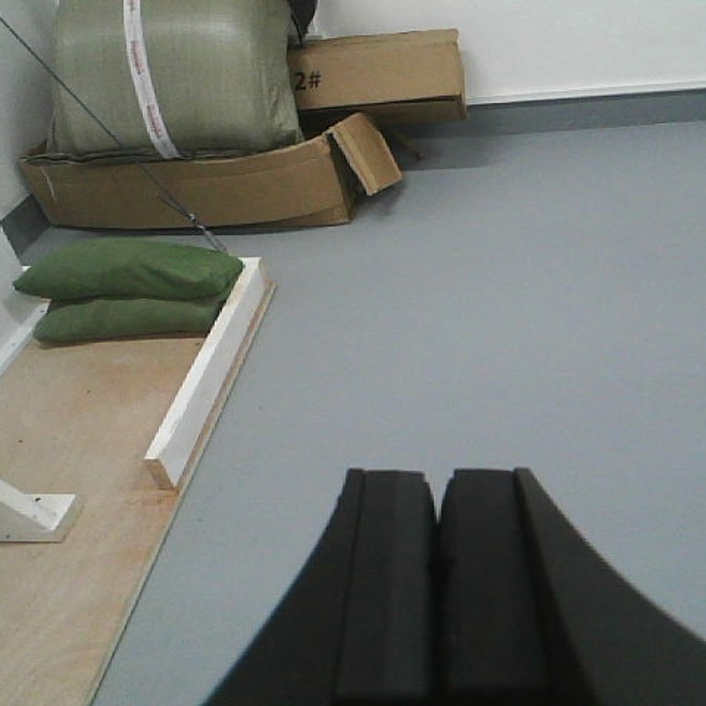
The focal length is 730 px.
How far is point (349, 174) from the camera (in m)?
2.117
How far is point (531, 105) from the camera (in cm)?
243.1
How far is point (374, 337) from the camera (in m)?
1.668
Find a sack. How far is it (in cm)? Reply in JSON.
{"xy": [218, 52], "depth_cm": 185.0}
